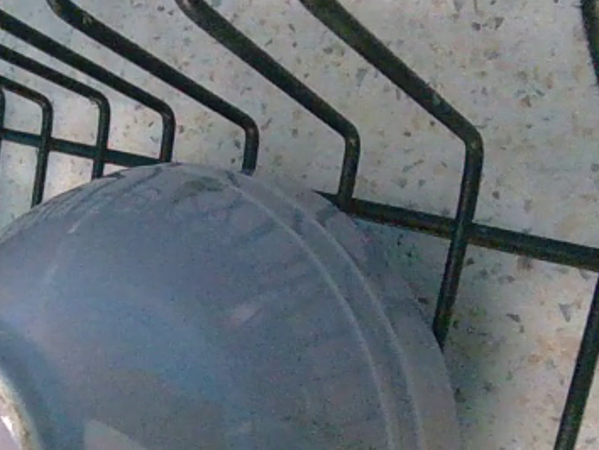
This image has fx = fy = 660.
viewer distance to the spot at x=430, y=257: 0.155 m
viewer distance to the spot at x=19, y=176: 0.240 m
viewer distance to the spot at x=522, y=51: 0.146 m
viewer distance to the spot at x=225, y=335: 0.091 m
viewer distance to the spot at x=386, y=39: 0.163 m
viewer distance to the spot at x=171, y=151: 0.199 m
